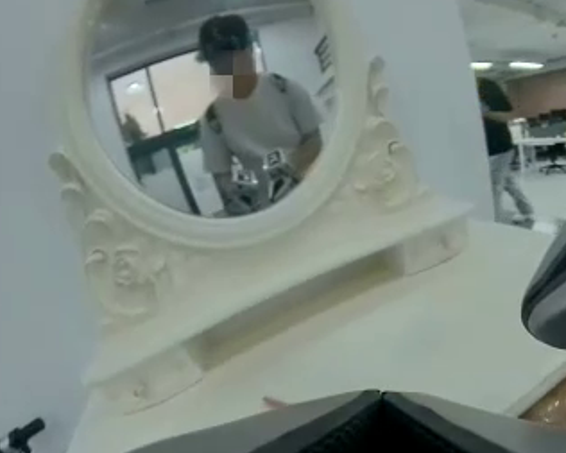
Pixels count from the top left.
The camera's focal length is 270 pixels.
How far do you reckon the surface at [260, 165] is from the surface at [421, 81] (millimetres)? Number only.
421

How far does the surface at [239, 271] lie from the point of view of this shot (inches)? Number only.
19.7

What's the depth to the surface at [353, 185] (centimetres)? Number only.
51.8

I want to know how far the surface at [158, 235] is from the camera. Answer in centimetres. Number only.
46.9

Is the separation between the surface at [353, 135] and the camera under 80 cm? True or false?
True

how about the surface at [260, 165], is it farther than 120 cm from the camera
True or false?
False

